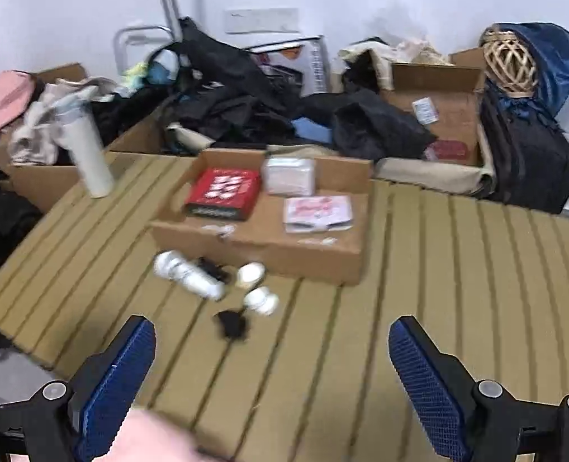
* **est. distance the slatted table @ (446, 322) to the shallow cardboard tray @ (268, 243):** 261 millimetres
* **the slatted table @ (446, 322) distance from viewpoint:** 412 millimetres
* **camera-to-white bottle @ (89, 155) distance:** 588 millimetres
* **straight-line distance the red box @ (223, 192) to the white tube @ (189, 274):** 171 millimetres
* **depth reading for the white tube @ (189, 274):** 459 millimetres
